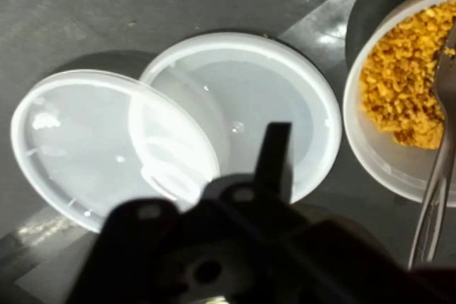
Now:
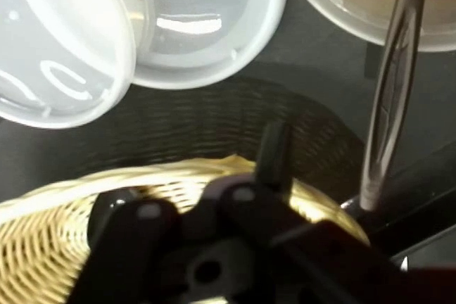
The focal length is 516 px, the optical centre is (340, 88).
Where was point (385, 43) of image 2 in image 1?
[422, 200]
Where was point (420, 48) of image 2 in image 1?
[448, 204]
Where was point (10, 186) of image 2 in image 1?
hidden
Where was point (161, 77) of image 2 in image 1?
hidden
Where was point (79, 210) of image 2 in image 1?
hidden
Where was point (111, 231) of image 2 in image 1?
on the gripper
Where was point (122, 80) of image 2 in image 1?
hidden
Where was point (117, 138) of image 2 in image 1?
hidden
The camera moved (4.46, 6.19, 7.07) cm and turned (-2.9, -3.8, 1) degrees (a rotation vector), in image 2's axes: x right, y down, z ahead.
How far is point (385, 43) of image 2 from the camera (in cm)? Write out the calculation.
Same point in image 1: (422, 200)
Lens distortion: small
With the camera's turn undone = (422, 200) rotated by (2.9, 3.8, -1) degrees = (458, 172)
Shift in y = 172 - 43 = 129 px
Pixels from centre = 172 - 88 = 84 px
Depth = (focal length * move down - pixels from centre * move ahead) / shift = (516 * 6.19 - 84 * 7.07) / 129 = (3194.04 - 593.88) / 129 = 2600.16 / 129 = 20.2 cm
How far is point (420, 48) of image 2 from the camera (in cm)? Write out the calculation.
Same point in image 1: (448, 204)
Lens distortion: small
With the camera's turn undone = (448, 204) rotated by (2.9, 3.8, -1) degrees = (485, 176)
Shift in y = 176 - 48 = 128 px
Pixels from centre = 176 - 88 = 88 px
Depth = (focal length * move down - pixels from centre * move ahead) / shift = (516 * 6.19 - 88 * 7.07) / 128 = (3194.04 - 622.16) / 128 = 2571.88 / 128 = 20.1 cm
